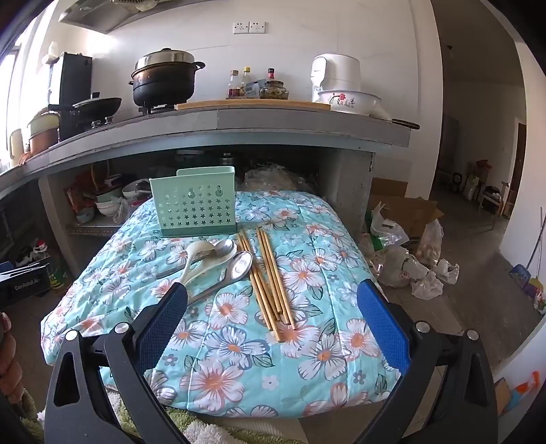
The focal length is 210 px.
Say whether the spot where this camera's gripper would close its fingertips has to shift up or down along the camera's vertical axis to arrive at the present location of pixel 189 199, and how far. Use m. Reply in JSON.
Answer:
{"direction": "up", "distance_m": 0.091}

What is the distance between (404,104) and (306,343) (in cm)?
141.9

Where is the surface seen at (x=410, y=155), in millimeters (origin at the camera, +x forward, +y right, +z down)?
(1133, 939, -475)

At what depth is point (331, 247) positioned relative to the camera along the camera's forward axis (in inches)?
15.53

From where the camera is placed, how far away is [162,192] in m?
0.398

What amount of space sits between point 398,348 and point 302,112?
0.577 metres

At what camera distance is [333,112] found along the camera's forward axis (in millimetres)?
512

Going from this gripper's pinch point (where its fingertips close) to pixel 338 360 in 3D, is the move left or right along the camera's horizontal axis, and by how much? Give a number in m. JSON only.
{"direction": "right", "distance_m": 0.078}

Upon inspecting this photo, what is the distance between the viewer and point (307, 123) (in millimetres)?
525

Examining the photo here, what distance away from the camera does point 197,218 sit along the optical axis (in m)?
0.442

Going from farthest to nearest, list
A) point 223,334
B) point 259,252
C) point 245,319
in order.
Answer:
point 259,252 > point 245,319 > point 223,334

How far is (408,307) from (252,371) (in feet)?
3.292

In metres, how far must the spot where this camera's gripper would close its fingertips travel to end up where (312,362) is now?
0.148

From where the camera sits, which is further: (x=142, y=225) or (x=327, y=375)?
(x=142, y=225)

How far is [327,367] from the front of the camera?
193 mm

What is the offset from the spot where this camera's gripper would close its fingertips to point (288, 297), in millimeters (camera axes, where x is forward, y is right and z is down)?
(172, 26, 72)

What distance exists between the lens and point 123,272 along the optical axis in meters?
0.327

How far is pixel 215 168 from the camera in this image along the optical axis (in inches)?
17.66

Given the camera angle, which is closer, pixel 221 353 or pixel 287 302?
pixel 221 353

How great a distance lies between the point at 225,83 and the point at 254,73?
0.523 ft

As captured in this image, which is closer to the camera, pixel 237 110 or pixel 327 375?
pixel 327 375

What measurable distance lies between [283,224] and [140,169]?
1064mm

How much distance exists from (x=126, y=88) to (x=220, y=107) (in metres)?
0.960

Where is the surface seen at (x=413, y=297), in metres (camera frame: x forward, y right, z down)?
(0.890, 0.769, 0.387)

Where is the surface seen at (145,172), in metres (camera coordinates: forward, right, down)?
(1.067, -0.753, -0.319)

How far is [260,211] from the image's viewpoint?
1.795 feet

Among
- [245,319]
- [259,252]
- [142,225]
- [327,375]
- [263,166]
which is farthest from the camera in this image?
[263,166]
